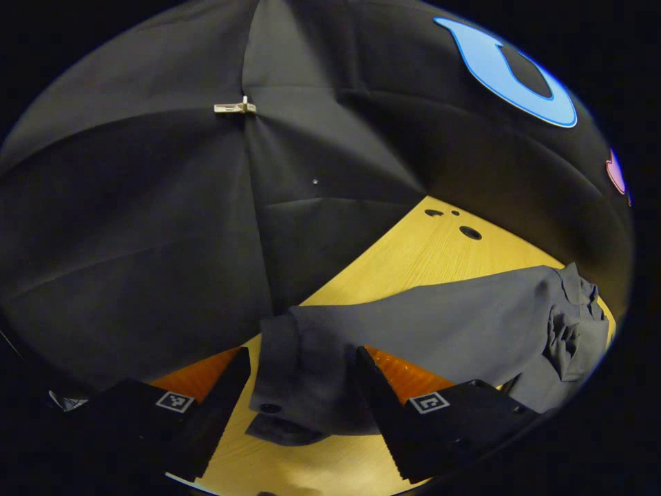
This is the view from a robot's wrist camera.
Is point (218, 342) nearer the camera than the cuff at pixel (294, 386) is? no
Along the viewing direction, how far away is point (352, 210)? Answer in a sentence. The distance from the camera to point (352, 210) comes out to 0.552 metres.
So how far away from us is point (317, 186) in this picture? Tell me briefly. The camera is separated from point (317, 186) by 0.509 metres.
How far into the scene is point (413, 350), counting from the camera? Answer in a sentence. From where the picture was taken, point (413, 350) is about 0.178 metres away.
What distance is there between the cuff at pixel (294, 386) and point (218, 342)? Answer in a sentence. A string stretched from the cuff at pixel (294, 386) to point (218, 342) would measure 0.529 metres.
